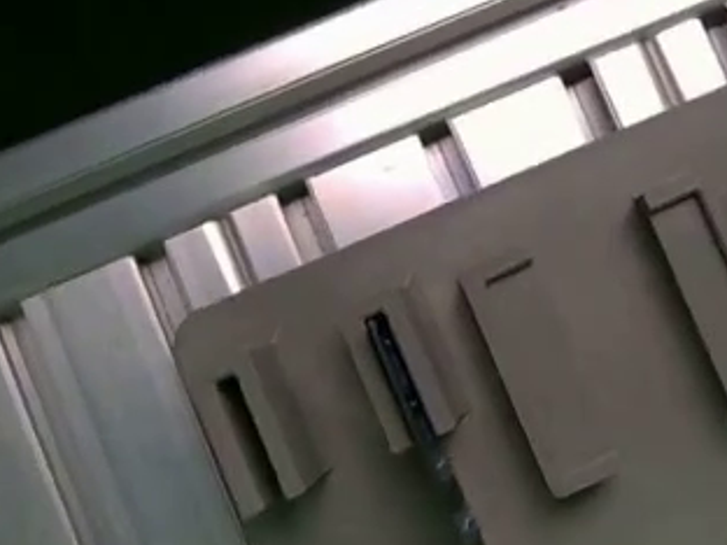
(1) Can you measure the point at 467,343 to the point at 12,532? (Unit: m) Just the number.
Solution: 0.123
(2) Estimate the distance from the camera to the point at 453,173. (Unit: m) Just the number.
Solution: 0.238
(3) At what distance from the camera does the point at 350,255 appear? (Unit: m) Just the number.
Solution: 0.231
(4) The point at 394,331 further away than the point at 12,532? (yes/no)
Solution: No.
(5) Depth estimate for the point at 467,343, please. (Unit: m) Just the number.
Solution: 0.225
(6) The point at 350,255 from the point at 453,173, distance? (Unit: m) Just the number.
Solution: 0.034
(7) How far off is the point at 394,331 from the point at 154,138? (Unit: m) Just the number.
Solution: 0.083
